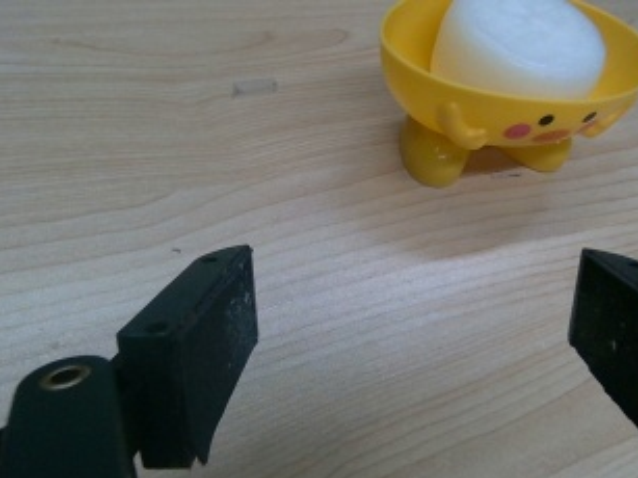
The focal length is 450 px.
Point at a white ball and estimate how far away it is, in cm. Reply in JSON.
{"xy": [520, 46], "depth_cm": 16.2}
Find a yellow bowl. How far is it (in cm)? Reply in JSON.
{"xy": [462, 119], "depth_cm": 16.5}
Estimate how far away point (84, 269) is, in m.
0.150
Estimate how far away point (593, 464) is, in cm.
15.2
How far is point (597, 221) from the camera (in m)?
0.215
